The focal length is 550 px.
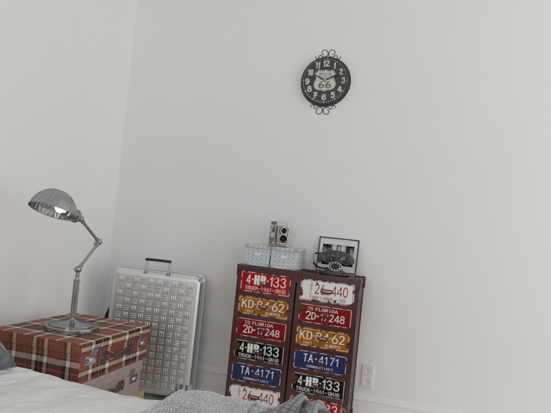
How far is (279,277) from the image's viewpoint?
10.8 ft

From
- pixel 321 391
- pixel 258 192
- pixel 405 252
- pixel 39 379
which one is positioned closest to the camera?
pixel 39 379

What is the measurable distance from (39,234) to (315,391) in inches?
72.9

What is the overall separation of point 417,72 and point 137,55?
196 cm

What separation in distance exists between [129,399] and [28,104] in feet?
6.26

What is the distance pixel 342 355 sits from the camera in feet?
10.3

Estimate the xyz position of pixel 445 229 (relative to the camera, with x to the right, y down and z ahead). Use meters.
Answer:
(1.02, 0.14, 3.32)

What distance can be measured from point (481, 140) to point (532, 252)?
2.36ft

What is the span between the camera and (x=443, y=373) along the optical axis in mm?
3269

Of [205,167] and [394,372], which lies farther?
[205,167]

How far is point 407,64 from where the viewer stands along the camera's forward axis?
3.45 meters

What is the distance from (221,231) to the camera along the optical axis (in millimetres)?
3701

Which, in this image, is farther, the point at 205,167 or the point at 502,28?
the point at 205,167

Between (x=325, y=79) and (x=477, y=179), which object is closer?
(x=477, y=179)

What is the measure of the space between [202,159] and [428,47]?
1625mm

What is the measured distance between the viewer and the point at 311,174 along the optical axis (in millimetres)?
3564

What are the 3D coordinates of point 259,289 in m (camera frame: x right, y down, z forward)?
(-0.10, 0.50, 3.31)

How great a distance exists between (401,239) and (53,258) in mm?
2136

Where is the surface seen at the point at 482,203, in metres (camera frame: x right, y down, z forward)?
(1.22, -0.02, 3.28)

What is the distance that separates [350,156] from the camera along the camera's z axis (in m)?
3.51

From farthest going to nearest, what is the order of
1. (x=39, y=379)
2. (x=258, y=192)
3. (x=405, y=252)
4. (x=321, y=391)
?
(x=258, y=192)
(x=405, y=252)
(x=321, y=391)
(x=39, y=379)

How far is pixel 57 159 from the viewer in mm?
3283

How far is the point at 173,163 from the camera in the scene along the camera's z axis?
383 cm
